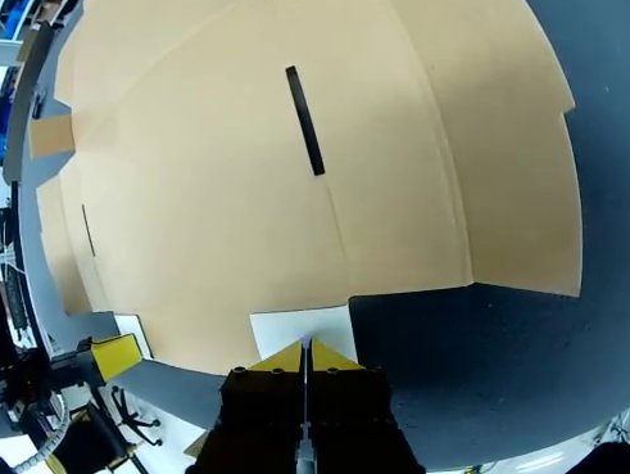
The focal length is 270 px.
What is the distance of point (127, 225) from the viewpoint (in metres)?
0.14

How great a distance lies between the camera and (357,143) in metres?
0.09

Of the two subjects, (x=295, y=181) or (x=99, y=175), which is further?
(x=99, y=175)

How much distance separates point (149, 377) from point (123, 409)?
102.20 inches

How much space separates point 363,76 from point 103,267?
0.21 metres

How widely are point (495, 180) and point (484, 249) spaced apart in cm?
2.4

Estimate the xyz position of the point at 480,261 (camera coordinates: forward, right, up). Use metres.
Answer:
(0.078, 0.056, -0.008)

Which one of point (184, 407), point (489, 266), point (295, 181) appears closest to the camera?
point (489, 266)

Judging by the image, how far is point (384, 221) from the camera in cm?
8.8

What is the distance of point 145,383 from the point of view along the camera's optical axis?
0.525ft

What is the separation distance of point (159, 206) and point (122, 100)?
0.321ft

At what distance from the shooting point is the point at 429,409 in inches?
3.47

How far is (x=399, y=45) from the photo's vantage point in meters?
0.08

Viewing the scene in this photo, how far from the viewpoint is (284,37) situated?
94 millimetres

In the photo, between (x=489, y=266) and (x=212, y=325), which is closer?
(x=489, y=266)

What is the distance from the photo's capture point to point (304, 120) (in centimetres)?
9.5

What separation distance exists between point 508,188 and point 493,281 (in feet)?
0.10

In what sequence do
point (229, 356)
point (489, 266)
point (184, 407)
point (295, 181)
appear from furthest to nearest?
1. point (184, 407)
2. point (229, 356)
3. point (295, 181)
4. point (489, 266)

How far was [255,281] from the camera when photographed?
0.11 metres

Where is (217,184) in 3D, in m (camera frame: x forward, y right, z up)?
(0.112, -0.042, 0.023)

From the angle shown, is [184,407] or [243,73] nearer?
[243,73]

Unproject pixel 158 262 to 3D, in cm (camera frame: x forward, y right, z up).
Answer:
(13.2, -8.7, -1.4)

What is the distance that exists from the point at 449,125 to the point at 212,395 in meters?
0.17
